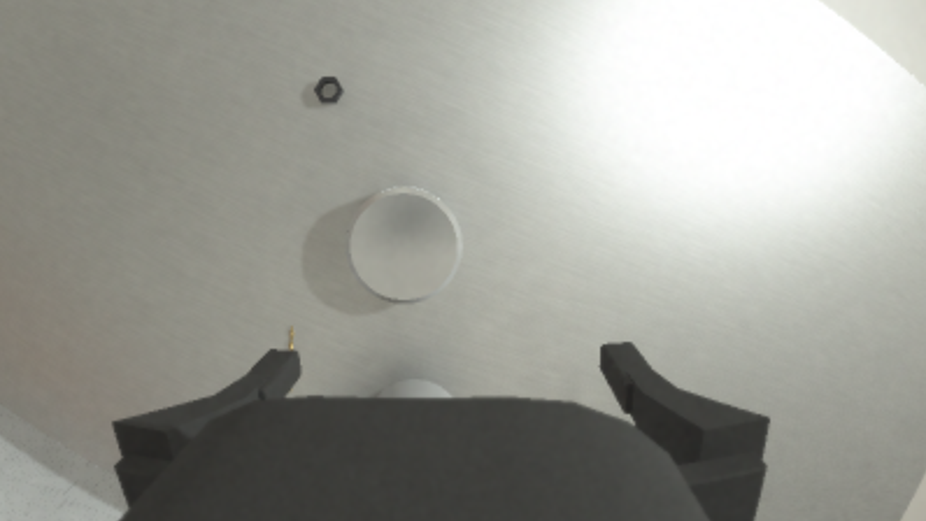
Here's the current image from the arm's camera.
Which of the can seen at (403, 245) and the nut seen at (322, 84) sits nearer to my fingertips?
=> the can
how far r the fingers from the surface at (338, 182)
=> ~285 millimeters
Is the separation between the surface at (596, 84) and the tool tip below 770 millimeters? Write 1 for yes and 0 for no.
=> 1
